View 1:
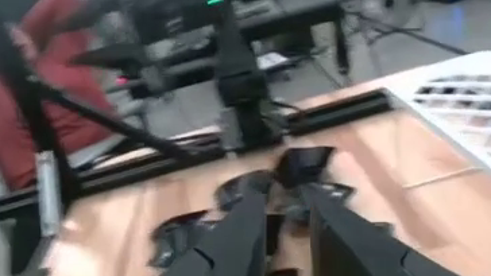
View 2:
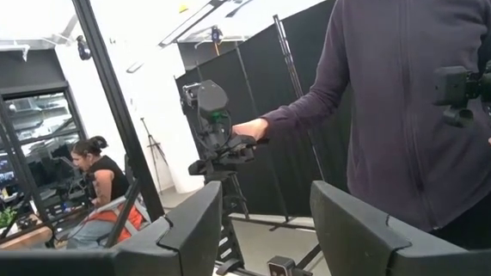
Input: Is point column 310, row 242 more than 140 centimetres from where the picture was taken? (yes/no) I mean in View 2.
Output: yes
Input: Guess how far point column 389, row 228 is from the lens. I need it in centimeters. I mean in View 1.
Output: 51 centimetres
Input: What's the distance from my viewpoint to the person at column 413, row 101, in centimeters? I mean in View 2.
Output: 53 centimetres
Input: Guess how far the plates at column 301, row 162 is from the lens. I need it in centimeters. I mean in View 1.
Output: 68 centimetres
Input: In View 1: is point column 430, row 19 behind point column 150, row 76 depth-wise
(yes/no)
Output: yes
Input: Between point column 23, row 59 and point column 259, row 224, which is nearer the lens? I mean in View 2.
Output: point column 259, row 224
